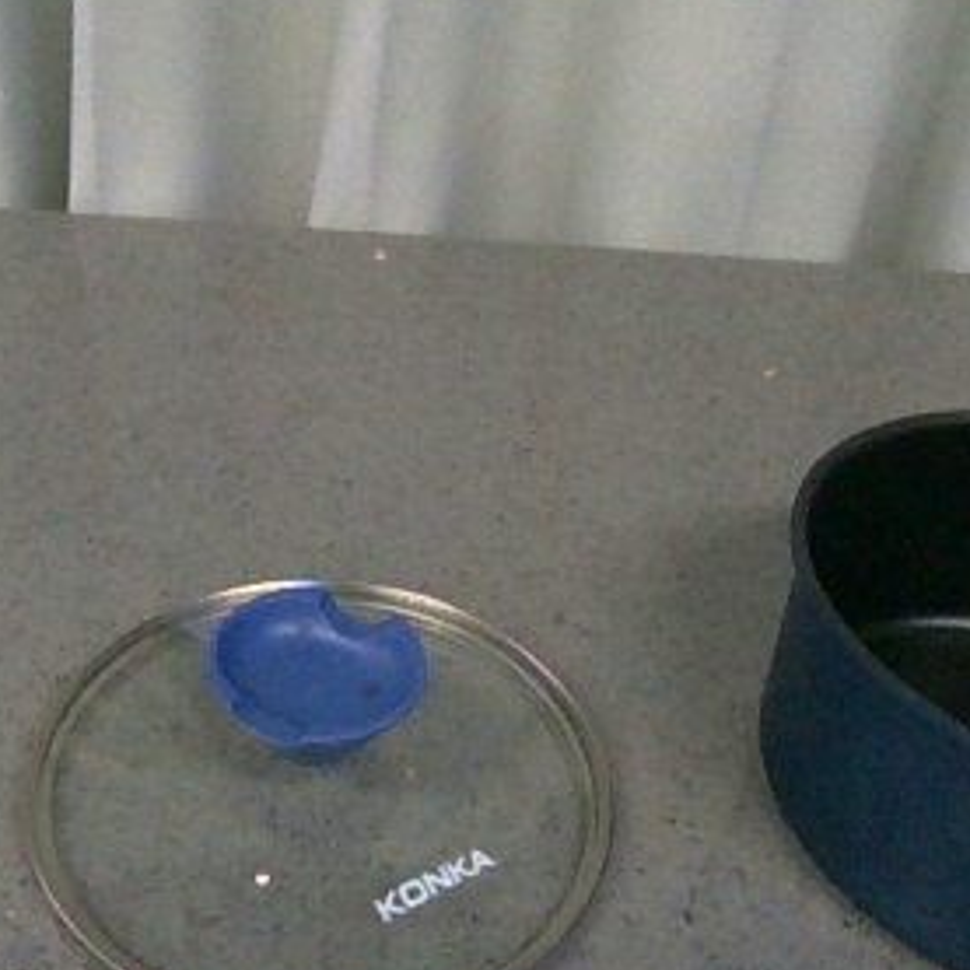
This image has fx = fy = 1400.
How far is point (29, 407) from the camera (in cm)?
59.0
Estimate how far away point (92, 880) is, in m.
0.378
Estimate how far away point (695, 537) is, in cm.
52.1
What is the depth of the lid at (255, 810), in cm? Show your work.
True span ≈ 16.6 cm
Edges: (33, 810), (611, 810)
Span in pixels = 611 - 33 = 578 px
Depth = focal length × true span / span in pixels = 1400 × 16.6 / 578 = 40.2 cm
